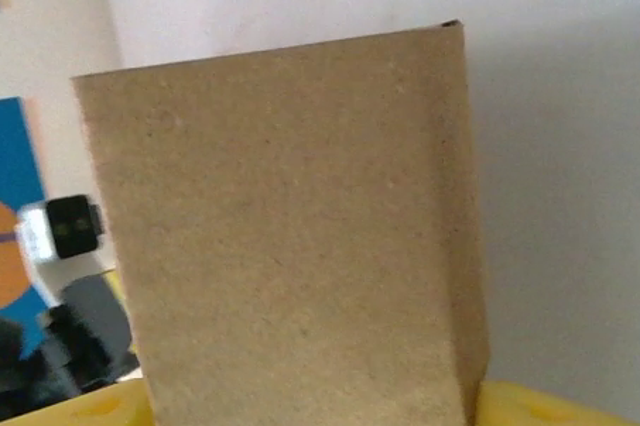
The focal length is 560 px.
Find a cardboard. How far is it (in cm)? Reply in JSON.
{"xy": [290, 198], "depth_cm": 7.8}
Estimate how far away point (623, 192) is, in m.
0.11
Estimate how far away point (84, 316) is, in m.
0.34
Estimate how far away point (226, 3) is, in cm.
29.9
